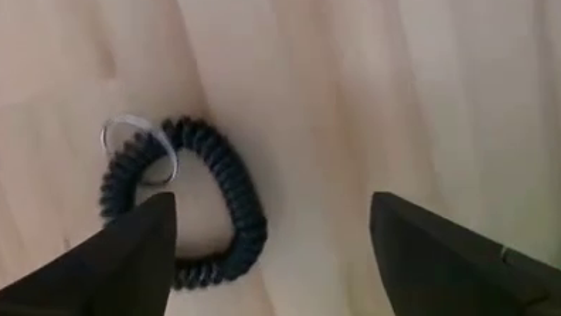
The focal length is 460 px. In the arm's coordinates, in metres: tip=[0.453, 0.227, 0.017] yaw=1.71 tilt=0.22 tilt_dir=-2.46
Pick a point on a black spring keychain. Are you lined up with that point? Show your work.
Black spring keychain: at (238, 196)
Spot straight below the gripper: (278, 196)
Error right in the image: about -0.011 m
Error up in the image: about 0.001 m
Image right, in the arm's axes = (cos(yaw), sin(yaw)) = (cos(1.71), sin(1.71)) = (-0.139, 0.990)
Image up, in the arm's axes = (-sin(yaw), cos(yaw)) = (-0.990, -0.139)
Move = error right * image right + error up * image up = -0.011 * (-0.139, 0.990) + 0.001 * (-0.990, -0.139) = (0.001, -0.011) m
Goal = tip + move = (0.453, 0.227) + (0.001, -0.011) = (0.454, 0.216) m
Length of the move = sqrt(0.001^2 + (-0.011)^2) = 0.011 m
Lined up (within 0.02 m)? 0.011 < 0.02, so yes
